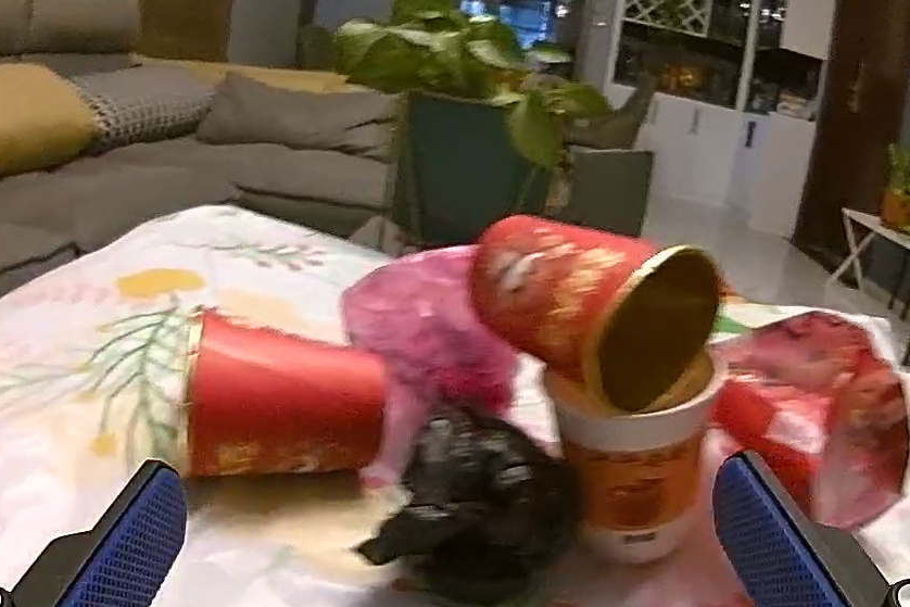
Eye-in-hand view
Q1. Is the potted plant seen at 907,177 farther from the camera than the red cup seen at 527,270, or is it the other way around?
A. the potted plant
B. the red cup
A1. A. the potted plant

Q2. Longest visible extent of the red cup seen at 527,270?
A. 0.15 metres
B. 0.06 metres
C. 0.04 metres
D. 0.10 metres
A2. D. 0.10 metres

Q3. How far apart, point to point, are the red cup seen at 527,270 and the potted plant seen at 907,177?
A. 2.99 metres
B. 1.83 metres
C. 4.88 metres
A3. A. 2.99 metres

